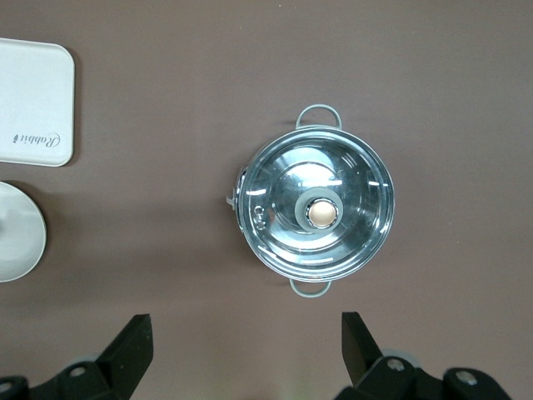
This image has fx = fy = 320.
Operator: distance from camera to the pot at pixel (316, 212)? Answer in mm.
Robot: 451 millimeters
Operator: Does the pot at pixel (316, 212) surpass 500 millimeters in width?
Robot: no
